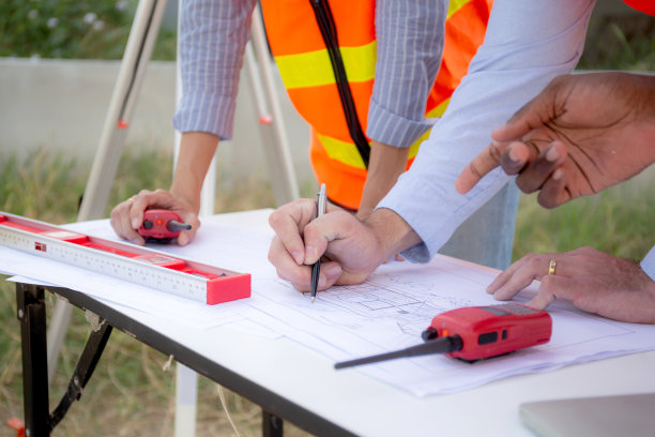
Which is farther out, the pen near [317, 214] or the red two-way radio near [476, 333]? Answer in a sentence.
The pen lies farther out.

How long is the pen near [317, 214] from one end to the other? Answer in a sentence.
It comes to about 12.5 centimetres.

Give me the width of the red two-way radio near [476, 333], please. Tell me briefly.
4.5 centimetres or so.

